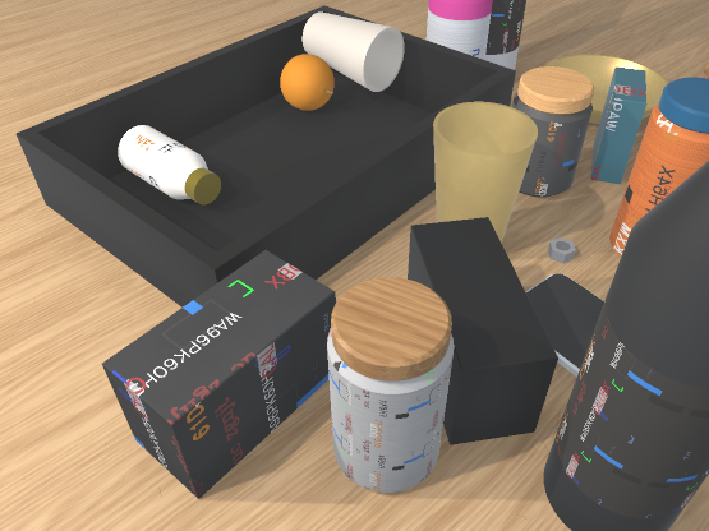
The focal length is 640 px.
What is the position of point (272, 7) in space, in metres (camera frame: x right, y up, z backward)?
(-0.121, 0.383, -0.950)

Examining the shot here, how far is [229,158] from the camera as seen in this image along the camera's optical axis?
64.7cm

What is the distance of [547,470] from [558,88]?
323mm

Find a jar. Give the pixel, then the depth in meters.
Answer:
(557, 125), 0.541 meters

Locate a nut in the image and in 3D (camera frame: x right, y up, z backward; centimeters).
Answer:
[561,250], at (17.2, 1.2, -52.7)

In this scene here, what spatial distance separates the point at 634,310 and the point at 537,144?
32.7cm

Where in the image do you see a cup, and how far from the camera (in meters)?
(477, 172), 0.460 meters

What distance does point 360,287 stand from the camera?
13.29 inches

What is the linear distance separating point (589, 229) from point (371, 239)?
0.640 feet

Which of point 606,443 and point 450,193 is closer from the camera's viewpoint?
point 606,443

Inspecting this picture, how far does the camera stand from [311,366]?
0.42 metres

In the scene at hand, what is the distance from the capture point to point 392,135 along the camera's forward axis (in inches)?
26.62

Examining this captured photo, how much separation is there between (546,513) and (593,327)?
152mm

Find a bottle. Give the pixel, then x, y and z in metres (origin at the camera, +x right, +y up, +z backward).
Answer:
(167, 165), at (-0.163, 0.088, -0.565)

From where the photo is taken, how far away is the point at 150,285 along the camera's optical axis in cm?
51.8

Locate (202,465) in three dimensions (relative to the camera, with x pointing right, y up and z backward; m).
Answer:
(-0.087, -0.115, -0.368)

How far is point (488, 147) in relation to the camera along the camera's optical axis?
1.712 feet

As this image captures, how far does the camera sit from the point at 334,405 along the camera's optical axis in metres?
0.35

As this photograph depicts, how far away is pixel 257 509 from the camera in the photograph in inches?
14.85

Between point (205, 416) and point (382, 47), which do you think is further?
point (382, 47)
